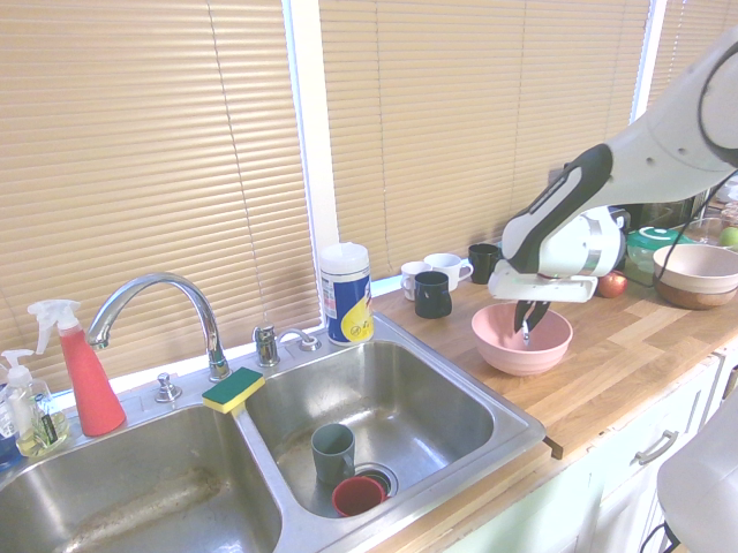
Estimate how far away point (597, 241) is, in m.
0.675
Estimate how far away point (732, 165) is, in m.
0.459
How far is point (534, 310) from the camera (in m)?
0.918
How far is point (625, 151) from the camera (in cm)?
51.7
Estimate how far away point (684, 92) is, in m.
0.446
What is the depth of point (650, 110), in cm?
50.0
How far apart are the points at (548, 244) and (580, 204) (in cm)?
10.3
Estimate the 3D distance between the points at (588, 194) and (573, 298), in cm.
37.9
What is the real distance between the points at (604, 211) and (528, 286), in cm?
20.6
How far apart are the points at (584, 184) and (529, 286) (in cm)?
33.8
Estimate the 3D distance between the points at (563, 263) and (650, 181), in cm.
20.1
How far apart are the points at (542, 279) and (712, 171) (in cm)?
40.4
